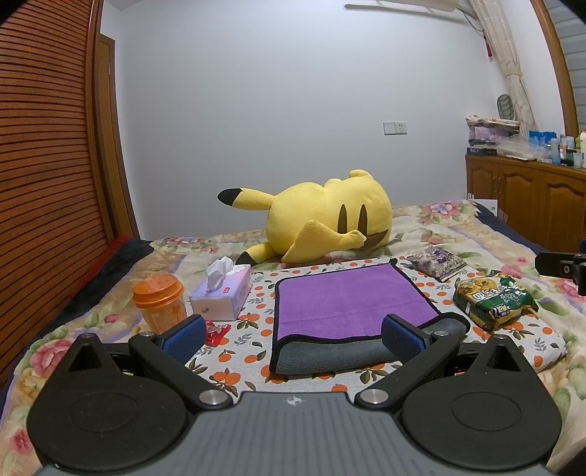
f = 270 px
- viewer distance to the orange-lidded cup at (159, 304): 0.34 metres
- viewer distance to the purple packet at (437, 262): 0.57 metres
- viewer distance to the green snack bag at (494, 297): 0.38 metres
- viewer distance to the tissue box at (223, 297): 0.49 metres
- viewer distance to the red wrapper at (216, 331): 0.45 metres
- viewer distance to the orange-print cloth at (253, 322): 0.49 metres
- Distance (the red wrapper at (216, 331), the purple towel at (344, 300)): 0.25 metres
